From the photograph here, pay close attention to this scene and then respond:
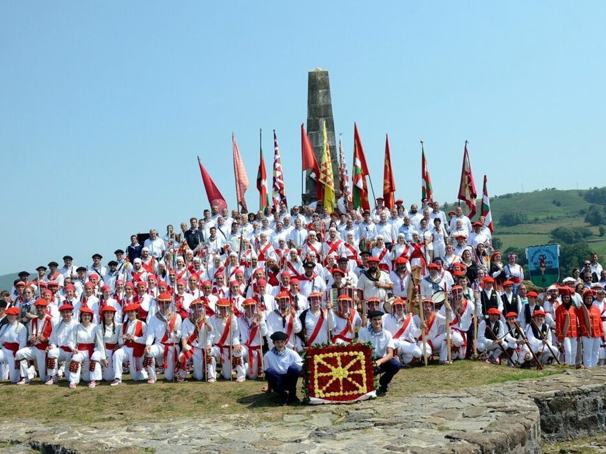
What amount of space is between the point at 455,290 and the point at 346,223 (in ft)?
20.3

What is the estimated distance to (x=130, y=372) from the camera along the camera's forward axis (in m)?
14.3

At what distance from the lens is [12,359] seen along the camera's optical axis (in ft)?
48.7

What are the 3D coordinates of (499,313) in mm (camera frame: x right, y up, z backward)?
(3562, -1576, -14748)

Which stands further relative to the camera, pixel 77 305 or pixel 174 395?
pixel 77 305

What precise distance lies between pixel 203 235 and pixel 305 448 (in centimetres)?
1357

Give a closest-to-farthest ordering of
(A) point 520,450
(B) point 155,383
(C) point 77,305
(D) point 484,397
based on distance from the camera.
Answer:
(A) point 520,450 < (D) point 484,397 < (B) point 155,383 < (C) point 77,305

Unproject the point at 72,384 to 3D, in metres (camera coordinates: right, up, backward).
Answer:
(-3.91, -2.67, -13.88)

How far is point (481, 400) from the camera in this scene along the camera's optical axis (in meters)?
11.0

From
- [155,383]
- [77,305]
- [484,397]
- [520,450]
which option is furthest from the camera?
[77,305]

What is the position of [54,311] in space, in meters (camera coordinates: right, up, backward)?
(-4.66, -1.59, -15.33)

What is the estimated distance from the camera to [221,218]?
2288 cm

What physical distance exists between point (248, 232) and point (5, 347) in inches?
327

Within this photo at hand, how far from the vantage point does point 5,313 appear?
15.4 meters

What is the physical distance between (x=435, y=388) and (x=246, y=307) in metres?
3.55

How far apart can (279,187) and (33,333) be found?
11.9 m

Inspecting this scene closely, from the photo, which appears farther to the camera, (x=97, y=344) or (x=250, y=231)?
(x=250, y=231)

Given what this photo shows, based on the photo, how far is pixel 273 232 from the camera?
854 inches

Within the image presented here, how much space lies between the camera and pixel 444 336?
1453 cm

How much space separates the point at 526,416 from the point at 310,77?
19546 millimetres

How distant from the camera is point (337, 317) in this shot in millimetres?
14009

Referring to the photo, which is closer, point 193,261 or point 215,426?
point 215,426

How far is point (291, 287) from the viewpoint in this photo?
15880mm
